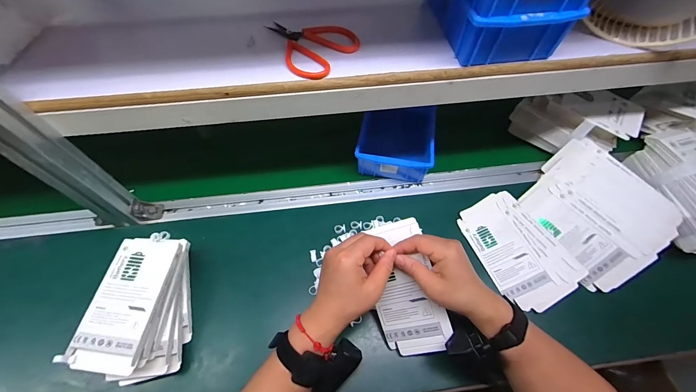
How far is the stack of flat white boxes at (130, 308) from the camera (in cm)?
41.9
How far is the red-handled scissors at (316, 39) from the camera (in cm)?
40.4
